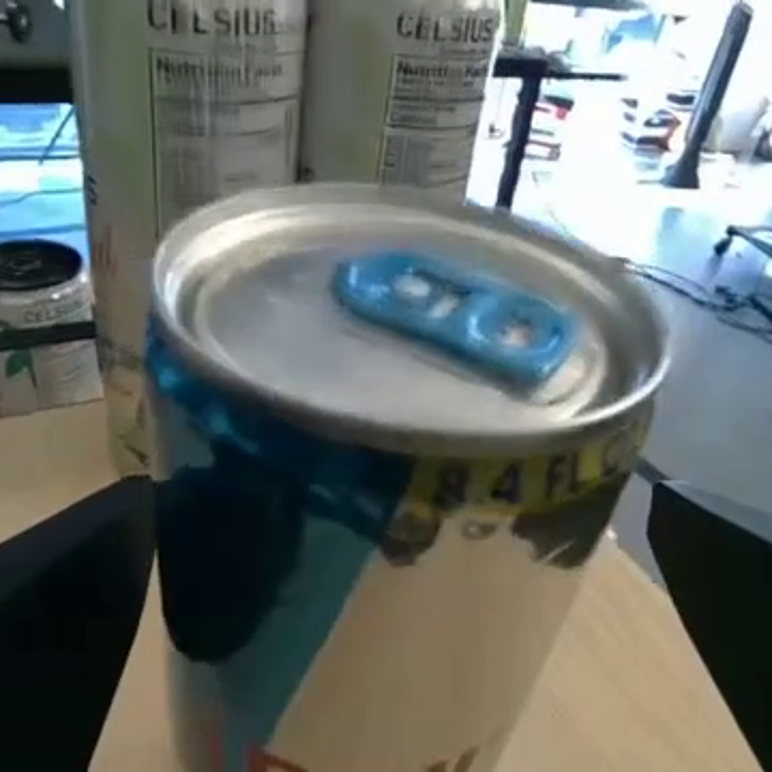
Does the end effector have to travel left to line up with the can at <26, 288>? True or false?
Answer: True.
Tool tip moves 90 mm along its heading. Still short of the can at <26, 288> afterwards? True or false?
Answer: True.
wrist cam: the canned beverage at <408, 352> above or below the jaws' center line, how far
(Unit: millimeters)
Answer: 35 up
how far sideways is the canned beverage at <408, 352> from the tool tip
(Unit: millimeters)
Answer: 5 to the left
